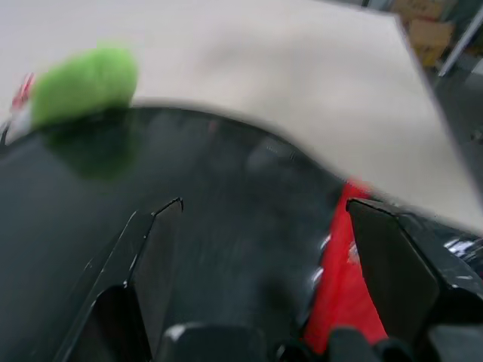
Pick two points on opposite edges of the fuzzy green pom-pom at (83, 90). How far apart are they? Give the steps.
Real size ≈ 3.1 cm
Edges: (74, 56), (89, 113)
Apparent size = √((89 - 74)² + (113 - 56)²) = 59 px
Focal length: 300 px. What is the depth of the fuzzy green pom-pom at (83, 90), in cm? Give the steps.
Distance = focal length × real size / apparent size = 300 × 3.1 / 59 = 15.8 cm
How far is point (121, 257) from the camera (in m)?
0.064
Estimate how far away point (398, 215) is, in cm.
7.8
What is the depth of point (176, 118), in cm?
18.7
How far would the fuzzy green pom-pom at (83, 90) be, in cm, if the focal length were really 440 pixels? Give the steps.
Distance = focal length × real size / apparent size = 440 × 3.1 / 59 = 23.1 cm
